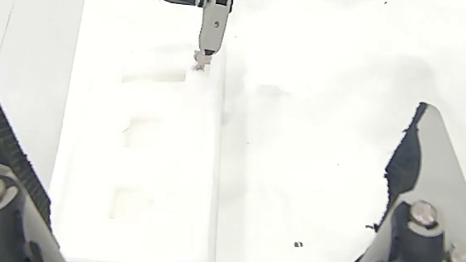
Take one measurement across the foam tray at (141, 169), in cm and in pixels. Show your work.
Physical span ≈ 21.5 cm
Edge pixels: (67, 99), (221, 113)
Span in pixels = √((221 - 67)² + (113 - 99)²) = 155 px
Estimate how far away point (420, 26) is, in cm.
55.2
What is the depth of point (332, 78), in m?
0.532
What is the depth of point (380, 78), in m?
0.521
